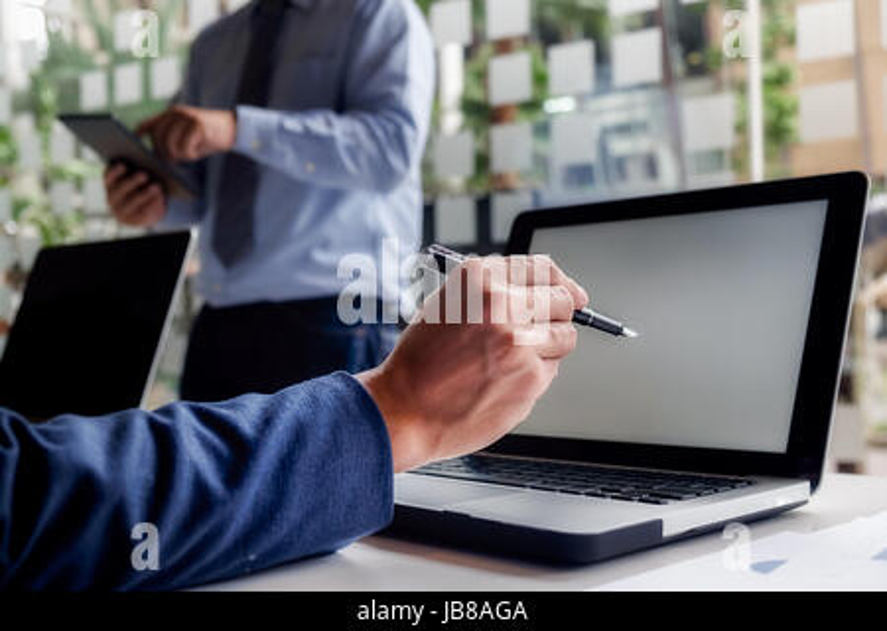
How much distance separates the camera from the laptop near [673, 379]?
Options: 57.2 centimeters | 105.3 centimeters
105.3 centimeters
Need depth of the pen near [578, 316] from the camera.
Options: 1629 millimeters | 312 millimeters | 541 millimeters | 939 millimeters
939 millimeters
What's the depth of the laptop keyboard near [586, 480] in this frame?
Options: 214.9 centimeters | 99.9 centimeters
99.9 centimeters
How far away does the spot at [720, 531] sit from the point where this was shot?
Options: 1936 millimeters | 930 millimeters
930 millimeters
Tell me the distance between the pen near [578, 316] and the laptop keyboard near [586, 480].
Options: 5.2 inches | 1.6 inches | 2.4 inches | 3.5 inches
5.2 inches
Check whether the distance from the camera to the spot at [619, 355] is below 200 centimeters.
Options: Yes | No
Yes
